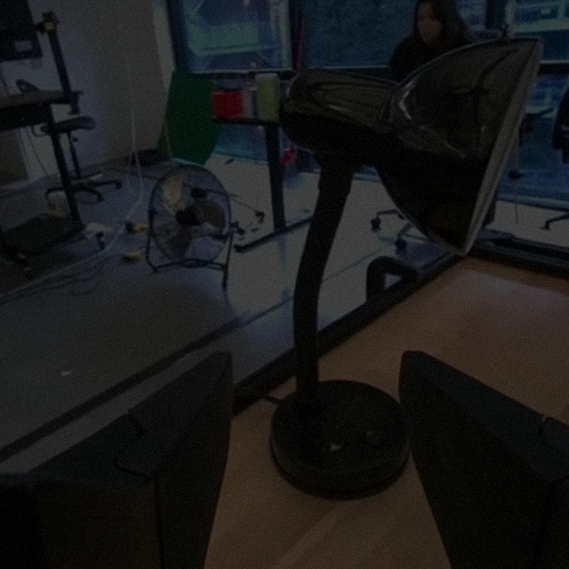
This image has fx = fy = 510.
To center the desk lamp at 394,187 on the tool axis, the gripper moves 0.07 m right and 0.00 m up.
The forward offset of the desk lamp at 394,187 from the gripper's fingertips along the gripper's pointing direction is 0.24 m.
